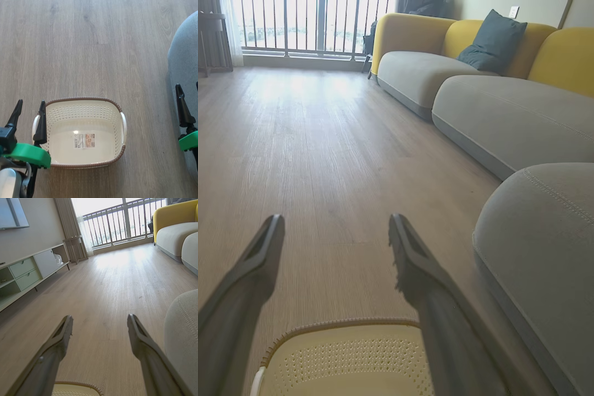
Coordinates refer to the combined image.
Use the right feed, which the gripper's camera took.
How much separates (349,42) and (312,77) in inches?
38.17

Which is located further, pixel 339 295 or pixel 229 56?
pixel 229 56

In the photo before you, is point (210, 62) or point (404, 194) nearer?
point (404, 194)

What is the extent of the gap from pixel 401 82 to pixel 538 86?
98.1cm

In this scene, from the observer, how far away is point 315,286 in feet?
2.136

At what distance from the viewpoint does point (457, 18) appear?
2.688 metres

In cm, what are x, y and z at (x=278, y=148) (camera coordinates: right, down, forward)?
(-56.8, -23.9, 122.4)

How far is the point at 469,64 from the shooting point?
6.097ft

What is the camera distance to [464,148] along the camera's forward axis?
1.438 meters

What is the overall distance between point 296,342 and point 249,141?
1135 mm

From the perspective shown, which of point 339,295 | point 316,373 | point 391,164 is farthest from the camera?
point 391,164

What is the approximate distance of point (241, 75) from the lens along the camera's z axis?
7.692ft

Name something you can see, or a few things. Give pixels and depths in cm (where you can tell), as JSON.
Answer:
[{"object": "blue-grey pillow", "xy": [492, 39], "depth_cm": 176.9}, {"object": "railed balcony window", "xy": [313, 24]}]

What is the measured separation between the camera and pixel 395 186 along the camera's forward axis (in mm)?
1111

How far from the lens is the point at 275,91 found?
6.672 ft

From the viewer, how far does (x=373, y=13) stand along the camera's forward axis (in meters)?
3.113

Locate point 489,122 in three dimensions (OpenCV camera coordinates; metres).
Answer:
(0.404, -0.331, 1.261)

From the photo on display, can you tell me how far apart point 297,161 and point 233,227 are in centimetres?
48.0
